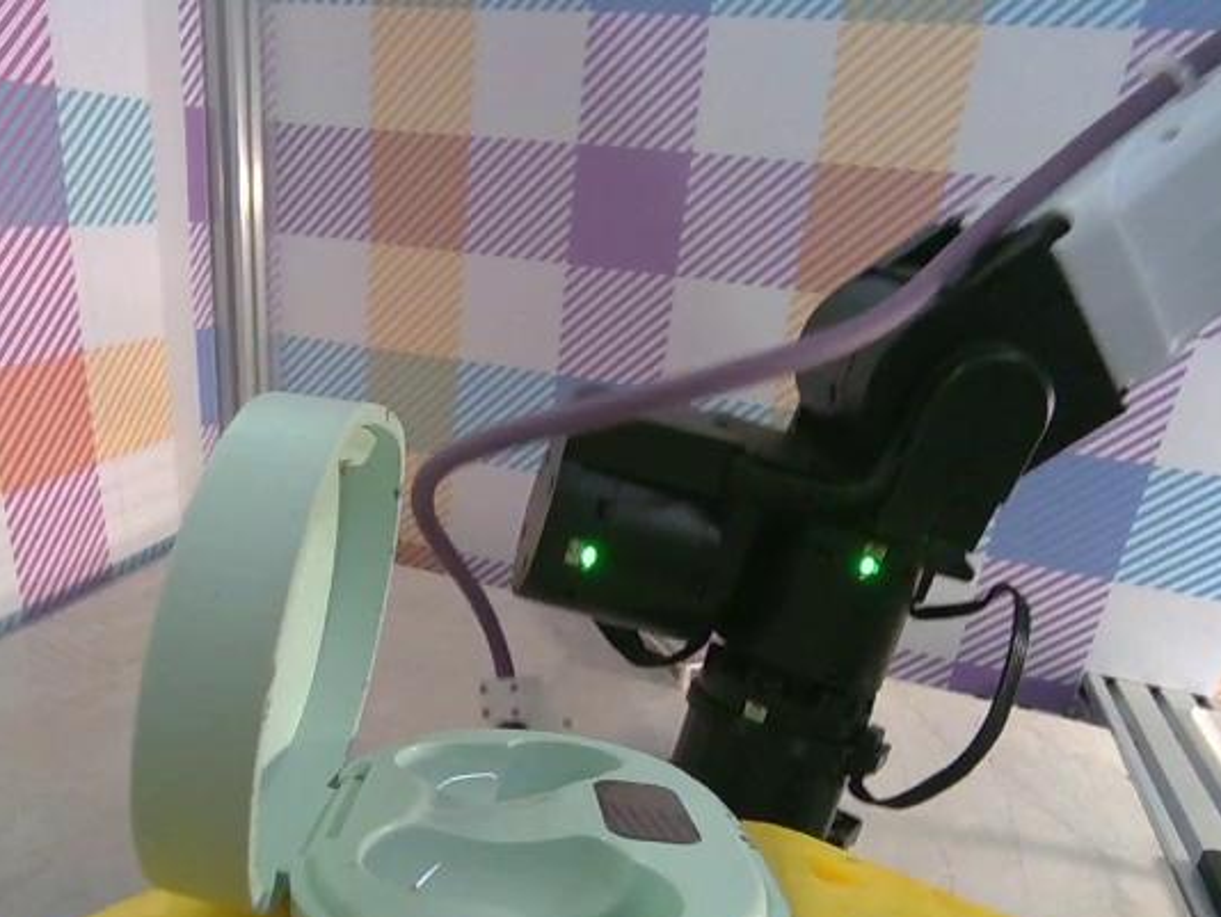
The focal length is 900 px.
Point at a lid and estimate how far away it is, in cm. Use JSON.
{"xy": [261, 650], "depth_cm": 5.6}
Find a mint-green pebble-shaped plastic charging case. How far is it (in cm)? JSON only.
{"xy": [581, 902], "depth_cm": 6.7}
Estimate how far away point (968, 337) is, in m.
0.23
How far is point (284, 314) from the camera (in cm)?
80.8
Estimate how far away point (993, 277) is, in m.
0.23
